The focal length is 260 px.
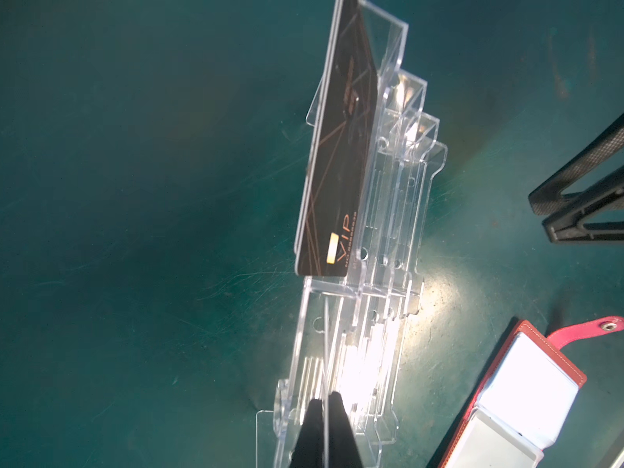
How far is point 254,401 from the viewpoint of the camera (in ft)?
0.60

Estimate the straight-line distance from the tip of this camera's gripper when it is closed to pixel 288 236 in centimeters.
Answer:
11.1

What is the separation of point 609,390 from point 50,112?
1.712 ft

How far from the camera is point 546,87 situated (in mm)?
229

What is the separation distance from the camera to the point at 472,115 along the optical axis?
215mm

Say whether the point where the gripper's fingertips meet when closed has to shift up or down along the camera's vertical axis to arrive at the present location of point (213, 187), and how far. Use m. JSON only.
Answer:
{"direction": "up", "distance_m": 0.083}

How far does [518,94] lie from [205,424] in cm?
34.8

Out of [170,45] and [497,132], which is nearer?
[170,45]

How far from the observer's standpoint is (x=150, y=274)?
0.560 ft

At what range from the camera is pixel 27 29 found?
158 mm

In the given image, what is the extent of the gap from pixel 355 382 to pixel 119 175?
0.660 ft

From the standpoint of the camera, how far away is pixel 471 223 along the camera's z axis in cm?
21.7

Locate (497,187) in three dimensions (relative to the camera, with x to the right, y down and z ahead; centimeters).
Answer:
(16.0, -3.7, 22.1)

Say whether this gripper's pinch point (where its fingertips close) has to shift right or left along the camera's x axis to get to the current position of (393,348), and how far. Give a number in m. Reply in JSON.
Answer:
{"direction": "right", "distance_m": 0.062}

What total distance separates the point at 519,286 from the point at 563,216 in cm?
10.0

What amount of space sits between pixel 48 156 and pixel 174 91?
0.259ft

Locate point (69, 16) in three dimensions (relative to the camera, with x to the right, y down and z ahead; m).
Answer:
(-0.138, -0.116, 0.162)

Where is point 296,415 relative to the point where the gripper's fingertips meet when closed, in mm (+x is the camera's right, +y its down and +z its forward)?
(-15, 71, 96)

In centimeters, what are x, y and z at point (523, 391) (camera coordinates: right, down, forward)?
(19.1, 13.3, 22.1)

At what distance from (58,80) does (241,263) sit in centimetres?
14.2

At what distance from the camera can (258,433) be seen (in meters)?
0.18

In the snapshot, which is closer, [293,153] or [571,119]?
[293,153]

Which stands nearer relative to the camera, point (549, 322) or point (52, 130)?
point (52, 130)

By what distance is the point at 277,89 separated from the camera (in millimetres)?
185

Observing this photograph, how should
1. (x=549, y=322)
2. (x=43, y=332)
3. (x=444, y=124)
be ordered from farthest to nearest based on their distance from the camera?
(x=549, y=322) > (x=444, y=124) > (x=43, y=332)

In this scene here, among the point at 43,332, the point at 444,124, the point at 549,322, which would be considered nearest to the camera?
the point at 43,332

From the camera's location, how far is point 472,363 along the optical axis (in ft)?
0.72
